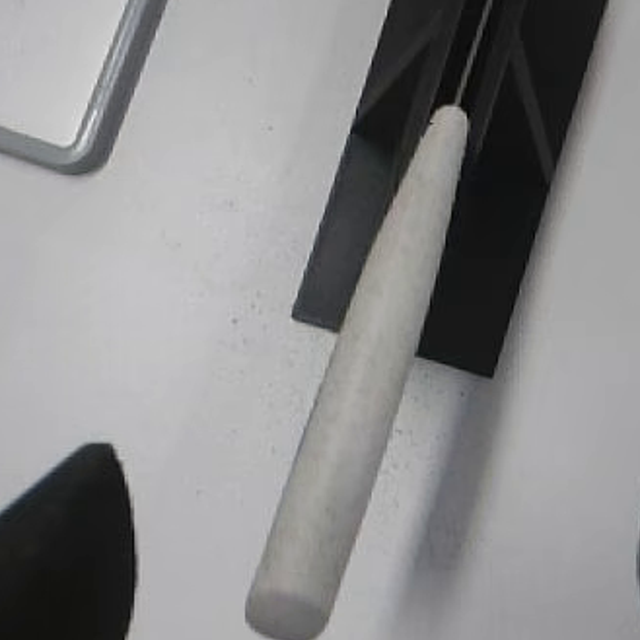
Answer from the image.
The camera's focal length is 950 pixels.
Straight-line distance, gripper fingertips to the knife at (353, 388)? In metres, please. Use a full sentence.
Right now, the knife at (353, 388) is 0.088 meters from the gripper tips.
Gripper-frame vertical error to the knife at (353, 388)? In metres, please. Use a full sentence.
In the gripper frame, the vertical correction needed to align with the knife at (353, 388) is 0.027 meters down.
